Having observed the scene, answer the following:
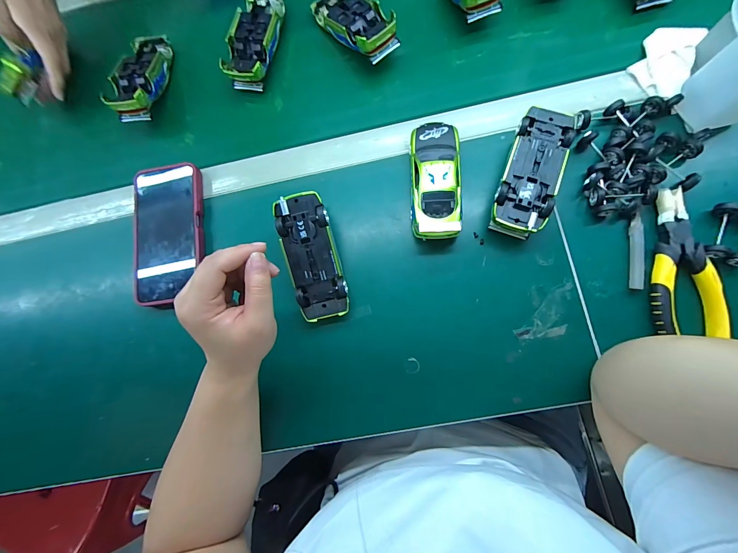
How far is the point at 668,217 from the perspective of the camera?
31.7cm

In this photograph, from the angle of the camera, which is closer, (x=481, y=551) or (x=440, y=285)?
(x=481, y=551)

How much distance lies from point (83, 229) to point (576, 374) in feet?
1.90

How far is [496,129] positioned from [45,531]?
105.1 centimetres

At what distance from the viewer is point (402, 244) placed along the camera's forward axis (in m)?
0.35

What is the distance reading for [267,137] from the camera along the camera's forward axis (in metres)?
0.49

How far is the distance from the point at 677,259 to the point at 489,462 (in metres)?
0.28

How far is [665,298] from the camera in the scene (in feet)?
1.00

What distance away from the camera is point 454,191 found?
32.5 centimetres

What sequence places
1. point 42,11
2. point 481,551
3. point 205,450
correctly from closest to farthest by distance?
point 481,551, point 205,450, point 42,11

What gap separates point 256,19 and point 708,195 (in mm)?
542

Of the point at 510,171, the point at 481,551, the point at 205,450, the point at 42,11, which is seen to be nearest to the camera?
the point at 481,551

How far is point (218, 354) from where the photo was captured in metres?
0.26

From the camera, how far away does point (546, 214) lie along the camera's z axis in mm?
309

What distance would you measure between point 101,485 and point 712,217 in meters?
1.04

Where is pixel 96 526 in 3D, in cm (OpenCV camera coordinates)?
(-54.6, 50.1, 64.2)

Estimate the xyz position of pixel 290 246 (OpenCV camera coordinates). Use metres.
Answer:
(-0.081, -0.031, 0.331)

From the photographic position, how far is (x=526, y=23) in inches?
16.85

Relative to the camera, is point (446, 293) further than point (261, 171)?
No

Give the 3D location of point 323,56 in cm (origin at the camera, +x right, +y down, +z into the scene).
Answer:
(-6.3, -30.3, 44.0)

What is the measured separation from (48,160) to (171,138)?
0.17 m

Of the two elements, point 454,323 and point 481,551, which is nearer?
point 481,551

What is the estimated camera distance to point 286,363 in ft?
1.13
